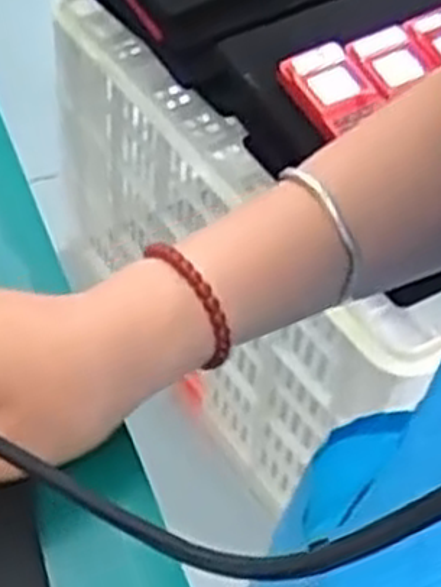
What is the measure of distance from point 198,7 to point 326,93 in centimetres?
17.6

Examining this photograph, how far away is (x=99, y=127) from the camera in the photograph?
1.272m

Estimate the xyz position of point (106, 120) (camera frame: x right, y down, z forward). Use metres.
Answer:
(-0.137, -0.206, 1.267)

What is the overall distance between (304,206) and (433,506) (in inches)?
8.81

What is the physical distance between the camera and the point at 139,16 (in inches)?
42.05

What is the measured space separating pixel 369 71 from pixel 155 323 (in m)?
0.567

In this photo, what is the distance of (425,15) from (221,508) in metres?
0.597

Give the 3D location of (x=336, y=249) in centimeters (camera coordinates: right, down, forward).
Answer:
(4.5, -1.7, 41.8)

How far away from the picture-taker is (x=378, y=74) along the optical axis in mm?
899

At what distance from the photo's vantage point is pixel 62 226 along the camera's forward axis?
153.5cm

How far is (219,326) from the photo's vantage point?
0.395m

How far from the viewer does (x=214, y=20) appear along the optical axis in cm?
99.2

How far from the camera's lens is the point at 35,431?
364 mm

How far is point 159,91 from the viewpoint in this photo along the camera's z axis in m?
1.078

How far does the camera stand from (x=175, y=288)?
0.396 meters

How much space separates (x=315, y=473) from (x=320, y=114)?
46.2 cm

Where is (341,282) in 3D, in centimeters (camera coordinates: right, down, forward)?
(4.8, -0.4, 42.5)
